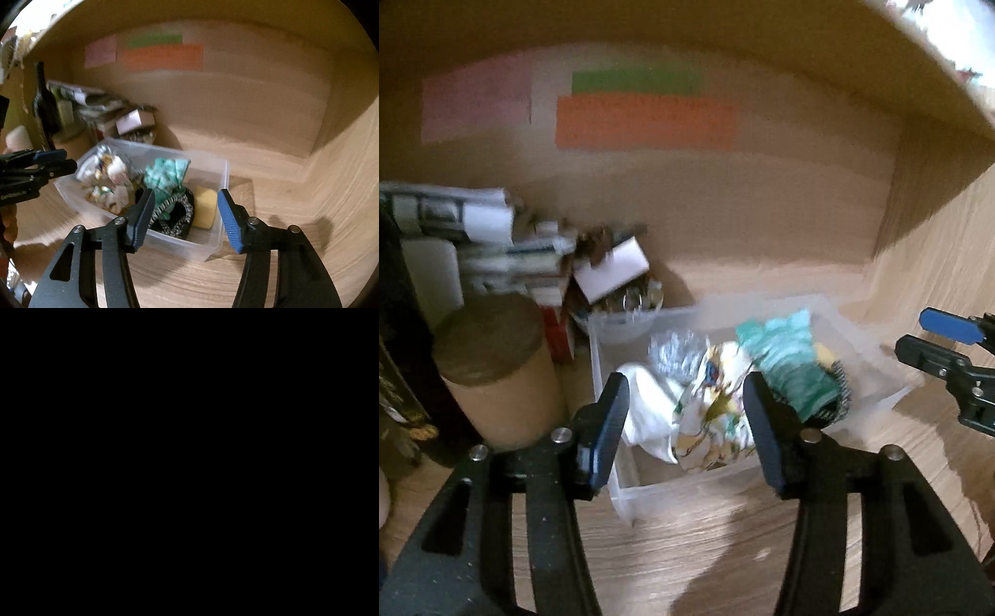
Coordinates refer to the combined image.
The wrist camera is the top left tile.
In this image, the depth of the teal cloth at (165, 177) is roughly 20.0 cm.
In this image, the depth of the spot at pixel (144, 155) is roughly 28.5 cm.
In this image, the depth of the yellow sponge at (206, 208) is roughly 21.2 cm.
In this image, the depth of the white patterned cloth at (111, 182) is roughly 19.9 cm.
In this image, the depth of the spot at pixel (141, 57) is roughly 28.8 cm.
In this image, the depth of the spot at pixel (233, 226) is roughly 7.6 cm.
